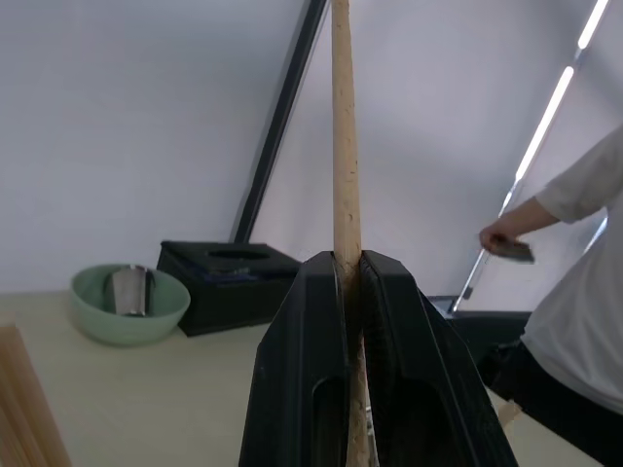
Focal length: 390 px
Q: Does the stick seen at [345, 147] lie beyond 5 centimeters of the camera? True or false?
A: True
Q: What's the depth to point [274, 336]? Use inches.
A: I'd estimate 2.6 inches.
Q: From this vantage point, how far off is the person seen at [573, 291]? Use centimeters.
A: It's 85.6 centimeters away.
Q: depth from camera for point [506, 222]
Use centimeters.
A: I'd estimate 93.0 centimeters.
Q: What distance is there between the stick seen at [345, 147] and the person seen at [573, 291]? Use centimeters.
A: Close to 96.5 centimeters.
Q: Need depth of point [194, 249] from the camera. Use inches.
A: Around 22.1 inches.
